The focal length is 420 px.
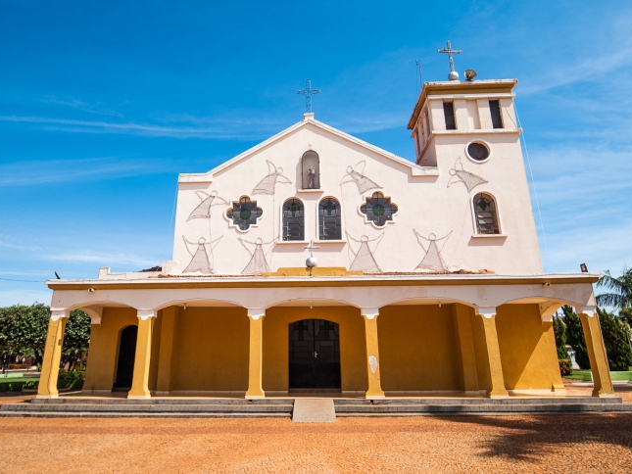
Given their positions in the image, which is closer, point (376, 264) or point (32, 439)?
point (32, 439)

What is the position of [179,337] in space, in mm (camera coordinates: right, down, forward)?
(-4911, 3624, 15233)

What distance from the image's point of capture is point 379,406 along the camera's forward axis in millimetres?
11108

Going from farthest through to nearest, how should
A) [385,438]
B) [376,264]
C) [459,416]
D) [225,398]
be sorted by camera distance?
[376,264]
[225,398]
[459,416]
[385,438]

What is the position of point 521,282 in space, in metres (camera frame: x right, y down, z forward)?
(6.30, 1.40, 12.82)

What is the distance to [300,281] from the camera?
12842 mm

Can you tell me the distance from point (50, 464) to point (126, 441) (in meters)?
1.67

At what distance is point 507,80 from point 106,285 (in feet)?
56.6

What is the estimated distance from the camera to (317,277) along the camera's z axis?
1279 cm

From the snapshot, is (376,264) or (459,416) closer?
(459,416)

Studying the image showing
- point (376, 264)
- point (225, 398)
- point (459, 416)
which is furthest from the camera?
point (376, 264)

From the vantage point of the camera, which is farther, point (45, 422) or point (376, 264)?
point (376, 264)

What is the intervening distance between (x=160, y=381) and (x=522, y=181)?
15.4 metres

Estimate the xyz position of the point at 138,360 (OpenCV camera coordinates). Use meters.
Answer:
(-5.29, 3.70, 12.60)

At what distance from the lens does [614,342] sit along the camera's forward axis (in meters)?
27.7

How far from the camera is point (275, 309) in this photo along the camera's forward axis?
15079mm

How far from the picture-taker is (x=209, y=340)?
1512cm

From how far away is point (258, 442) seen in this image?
8427mm

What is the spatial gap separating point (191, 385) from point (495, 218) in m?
12.9

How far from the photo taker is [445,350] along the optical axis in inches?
579

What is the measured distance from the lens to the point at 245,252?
1588cm

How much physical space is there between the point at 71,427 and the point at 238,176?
33.3 feet

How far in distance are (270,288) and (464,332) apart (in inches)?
265
